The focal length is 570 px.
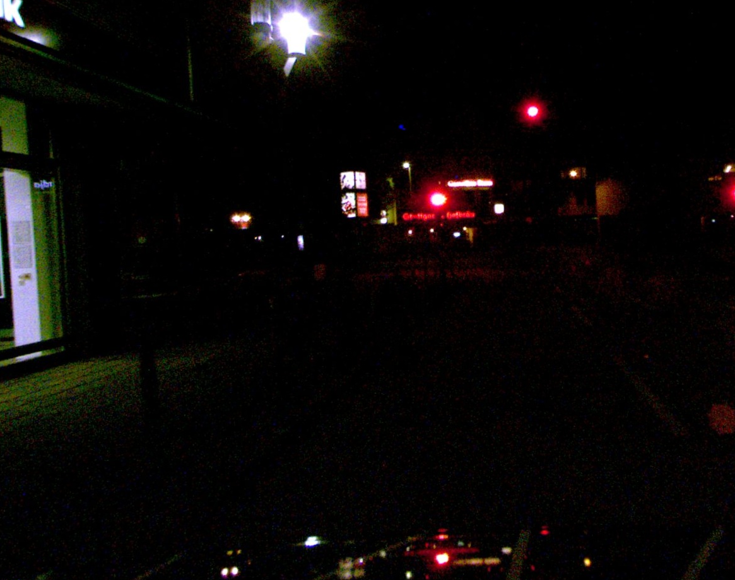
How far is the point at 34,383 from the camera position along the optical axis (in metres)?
8.67

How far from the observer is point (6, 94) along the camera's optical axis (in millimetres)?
7972

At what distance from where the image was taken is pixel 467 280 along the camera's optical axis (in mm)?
21207

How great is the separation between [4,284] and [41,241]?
0.67 meters

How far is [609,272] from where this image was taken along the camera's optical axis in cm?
2234

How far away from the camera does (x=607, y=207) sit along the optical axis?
57494 mm

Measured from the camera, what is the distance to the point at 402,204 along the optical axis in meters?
55.4

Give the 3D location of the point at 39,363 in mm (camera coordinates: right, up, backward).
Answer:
(-3961, -897, -9257)

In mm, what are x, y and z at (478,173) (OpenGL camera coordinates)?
(11923, 11642, -55911)

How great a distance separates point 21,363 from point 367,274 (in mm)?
20690

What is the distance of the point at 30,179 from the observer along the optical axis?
8786 millimetres

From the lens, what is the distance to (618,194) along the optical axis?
54963mm

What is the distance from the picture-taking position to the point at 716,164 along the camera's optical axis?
1560 inches

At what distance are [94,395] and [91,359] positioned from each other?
99.6 inches

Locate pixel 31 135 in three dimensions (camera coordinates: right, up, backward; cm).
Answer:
(-413, 212, -910)
